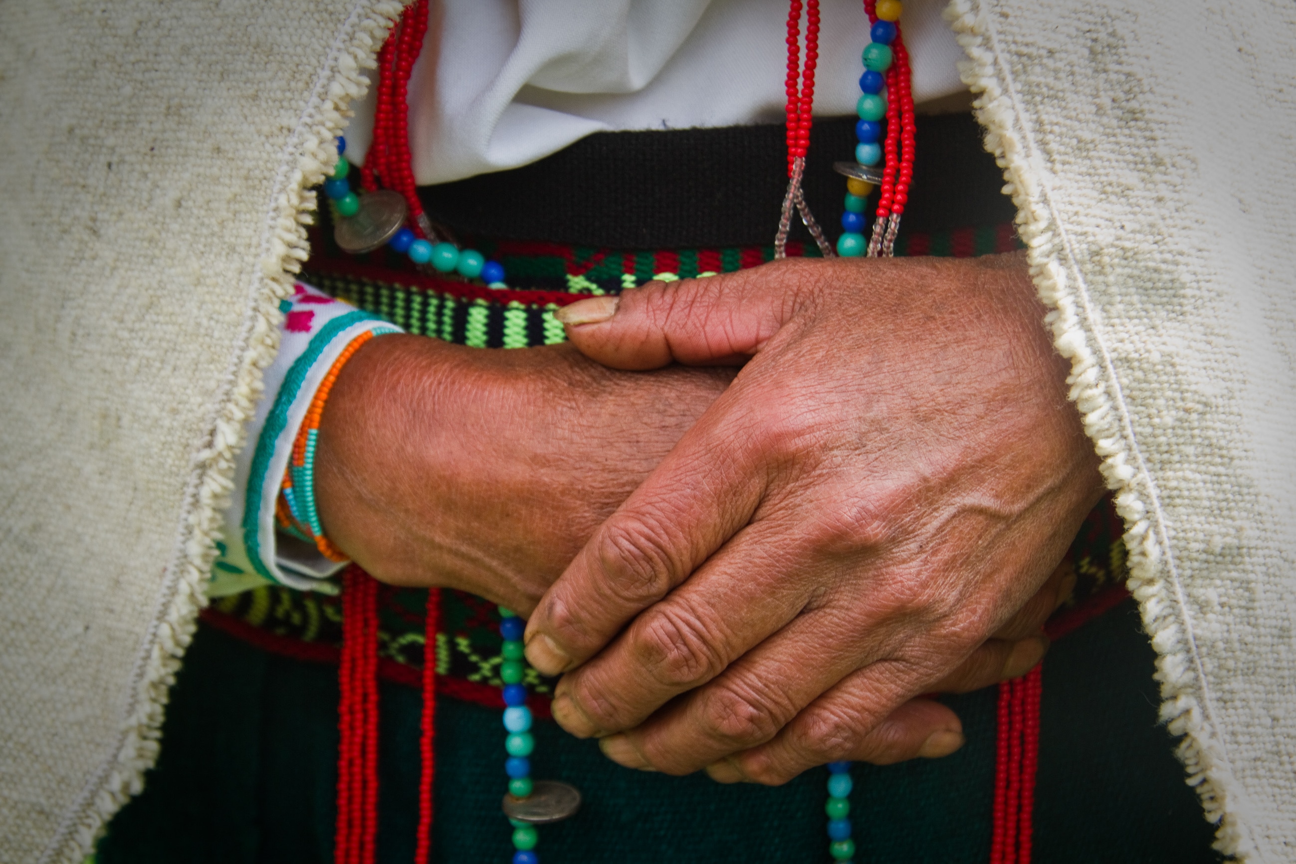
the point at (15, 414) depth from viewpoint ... 25 cm.
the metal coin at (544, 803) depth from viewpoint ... 30 cm.
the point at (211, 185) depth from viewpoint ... 25 cm.
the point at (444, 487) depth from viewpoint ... 27 cm.
